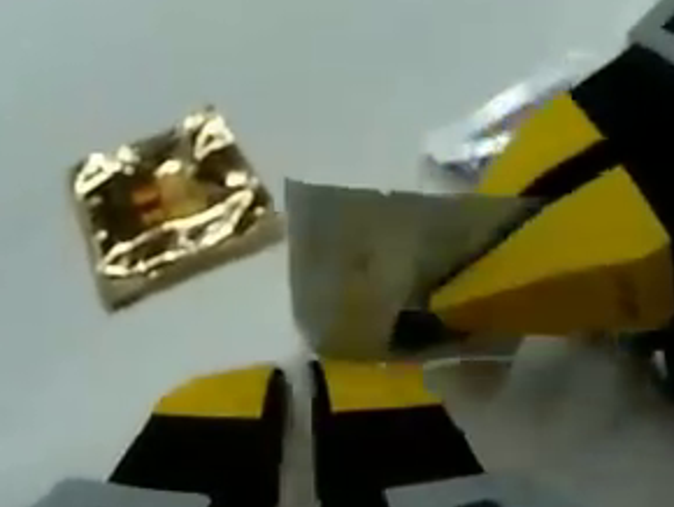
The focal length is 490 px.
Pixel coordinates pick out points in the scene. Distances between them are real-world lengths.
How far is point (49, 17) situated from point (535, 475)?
1.042 feet

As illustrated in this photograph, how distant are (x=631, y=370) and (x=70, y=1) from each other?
1.098 feet

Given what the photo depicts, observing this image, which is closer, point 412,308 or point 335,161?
point 412,308

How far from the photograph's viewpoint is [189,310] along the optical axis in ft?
0.461

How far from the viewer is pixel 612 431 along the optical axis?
120 millimetres

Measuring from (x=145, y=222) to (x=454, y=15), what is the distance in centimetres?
18.4

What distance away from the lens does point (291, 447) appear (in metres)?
0.121

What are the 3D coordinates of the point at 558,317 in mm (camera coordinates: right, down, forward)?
(38, 13, 79)

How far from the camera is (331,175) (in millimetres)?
169

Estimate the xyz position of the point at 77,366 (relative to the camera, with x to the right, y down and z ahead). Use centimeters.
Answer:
(-7.3, 3.7, 12.8)

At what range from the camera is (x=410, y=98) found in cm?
19.2

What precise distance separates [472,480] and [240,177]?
0.130m

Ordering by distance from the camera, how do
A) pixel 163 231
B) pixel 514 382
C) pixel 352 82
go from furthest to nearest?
1. pixel 352 82
2. pixel 163 231
3. pixel 514 382

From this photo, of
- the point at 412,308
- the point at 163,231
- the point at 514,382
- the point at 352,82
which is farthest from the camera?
the point at 352,82

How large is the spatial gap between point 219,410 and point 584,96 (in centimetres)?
9.7

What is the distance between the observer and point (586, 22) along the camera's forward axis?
0.231 metres

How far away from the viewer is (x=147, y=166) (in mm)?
169

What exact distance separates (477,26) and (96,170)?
7.50 inches

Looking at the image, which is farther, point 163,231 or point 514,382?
point 163,231

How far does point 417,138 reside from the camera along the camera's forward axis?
0.587ft

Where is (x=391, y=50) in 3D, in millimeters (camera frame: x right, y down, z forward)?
(26, -91, 210)

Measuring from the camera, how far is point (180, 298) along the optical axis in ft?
0.467
